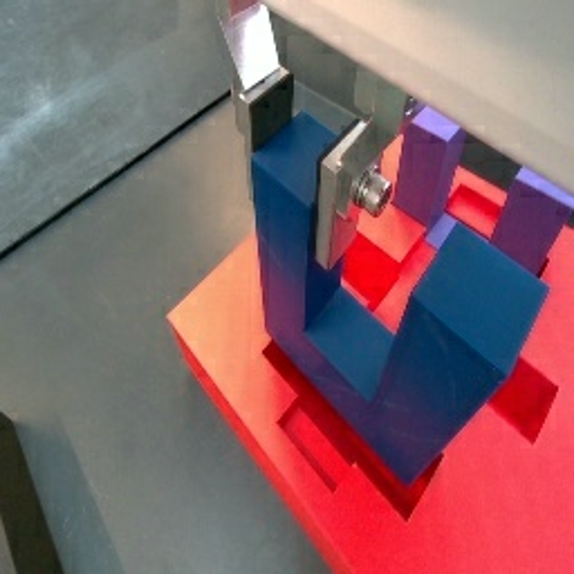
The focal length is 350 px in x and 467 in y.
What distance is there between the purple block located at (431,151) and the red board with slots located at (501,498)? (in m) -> 0.153 m.
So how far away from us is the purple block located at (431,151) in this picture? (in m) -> 0.224 m.
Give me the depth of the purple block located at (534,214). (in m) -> 0.195 m.
